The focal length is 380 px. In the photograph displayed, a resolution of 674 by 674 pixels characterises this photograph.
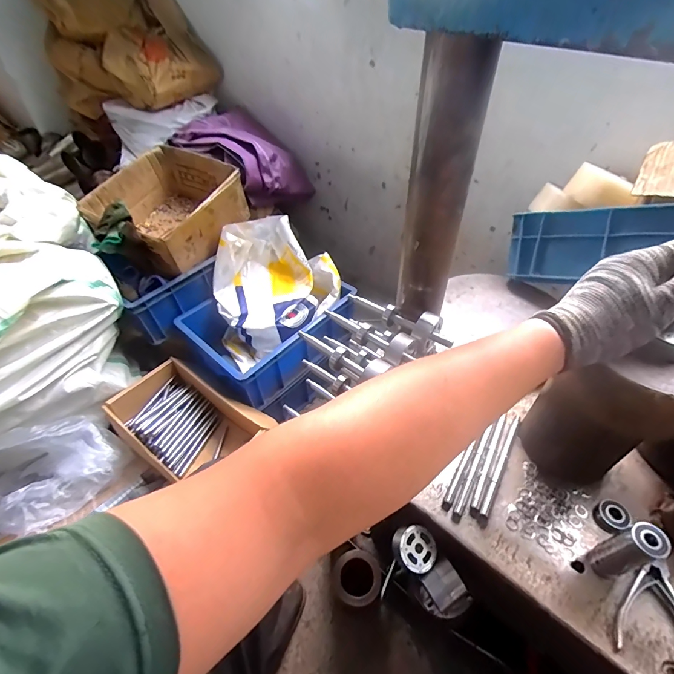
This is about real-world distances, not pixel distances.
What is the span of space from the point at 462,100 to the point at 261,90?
1.095 m

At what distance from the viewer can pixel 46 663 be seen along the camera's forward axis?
0.508 ft

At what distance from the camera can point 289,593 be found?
73.6 centimetres

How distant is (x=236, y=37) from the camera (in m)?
1.123

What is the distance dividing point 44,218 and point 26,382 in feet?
1.191

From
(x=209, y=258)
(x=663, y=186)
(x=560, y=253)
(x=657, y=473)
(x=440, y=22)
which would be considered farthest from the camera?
(x=209, y=258)

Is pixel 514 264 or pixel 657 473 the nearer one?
pixel 657 473

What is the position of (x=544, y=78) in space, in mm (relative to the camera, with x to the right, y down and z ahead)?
(419, -523, 760)

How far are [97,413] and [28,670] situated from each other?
83.7 cm

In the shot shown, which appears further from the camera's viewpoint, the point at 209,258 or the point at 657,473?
the point at 209,258

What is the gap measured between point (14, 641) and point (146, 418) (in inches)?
32.17

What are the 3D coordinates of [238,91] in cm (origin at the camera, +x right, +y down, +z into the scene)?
(-33.4, -83.0, 126.7)

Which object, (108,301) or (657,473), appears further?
(108,301)

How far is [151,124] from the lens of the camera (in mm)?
1185

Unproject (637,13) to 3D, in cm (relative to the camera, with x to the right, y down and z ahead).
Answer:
(15.2, -16.4, 19.0)

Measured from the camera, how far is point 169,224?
1.052 m

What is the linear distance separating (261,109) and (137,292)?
2.559ft

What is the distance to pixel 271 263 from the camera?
3.508ft

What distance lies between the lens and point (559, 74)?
74.3 centimetres

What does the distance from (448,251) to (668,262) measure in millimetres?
199

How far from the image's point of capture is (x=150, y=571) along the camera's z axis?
18.7 centimetres

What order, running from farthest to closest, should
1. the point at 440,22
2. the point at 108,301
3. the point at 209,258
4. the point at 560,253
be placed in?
the point at 209,258 → the point at 108,301 → the point at 560,253 → the point at 440,22

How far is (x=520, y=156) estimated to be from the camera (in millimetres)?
866
